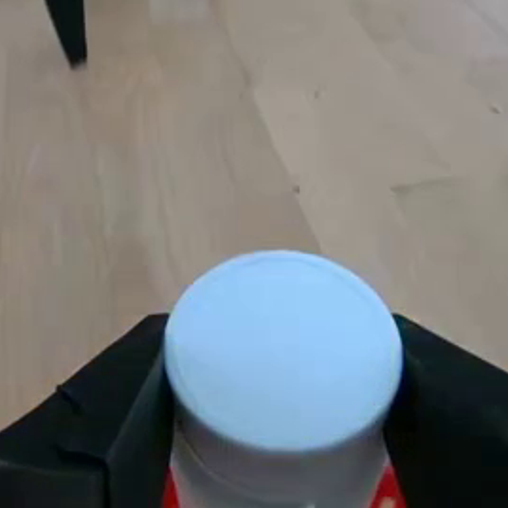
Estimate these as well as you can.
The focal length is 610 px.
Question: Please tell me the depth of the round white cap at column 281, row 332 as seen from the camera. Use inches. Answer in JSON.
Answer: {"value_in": 3.6}

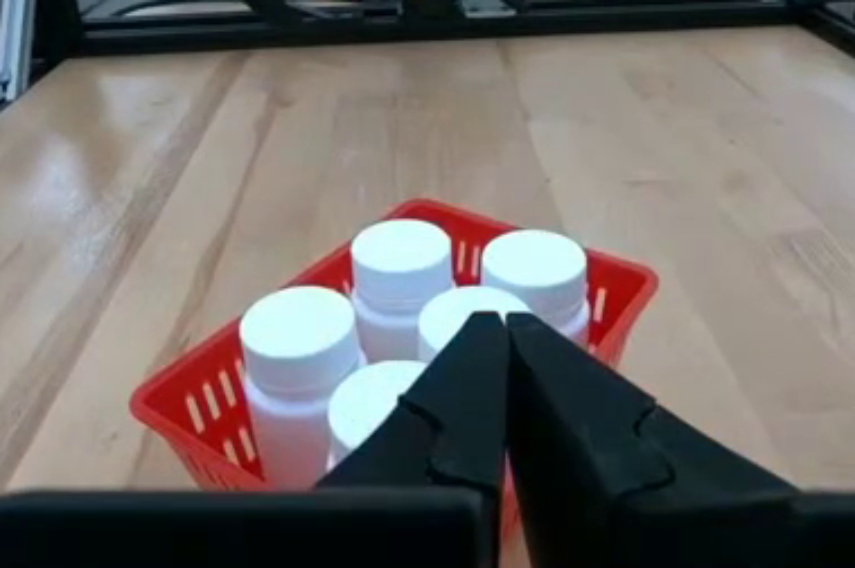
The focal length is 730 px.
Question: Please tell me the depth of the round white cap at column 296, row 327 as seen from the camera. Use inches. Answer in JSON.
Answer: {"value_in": 8.8}

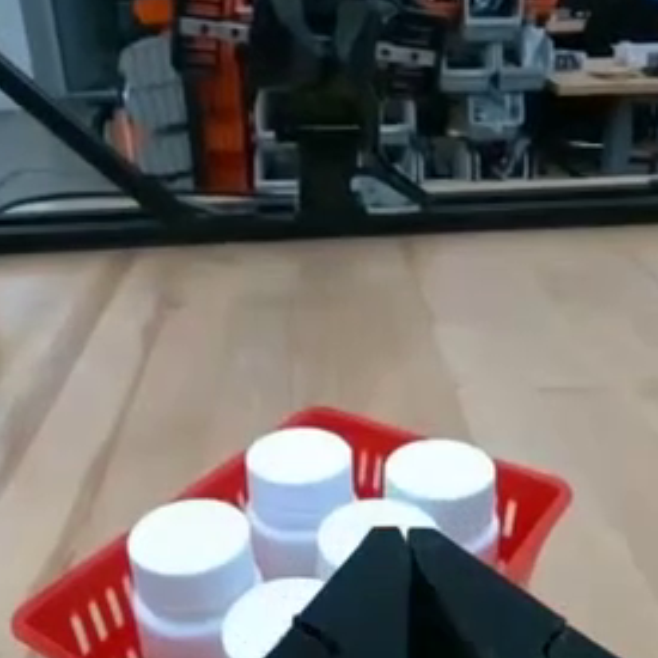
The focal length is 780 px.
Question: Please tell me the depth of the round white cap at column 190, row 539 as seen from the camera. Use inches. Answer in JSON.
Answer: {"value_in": 8.9}

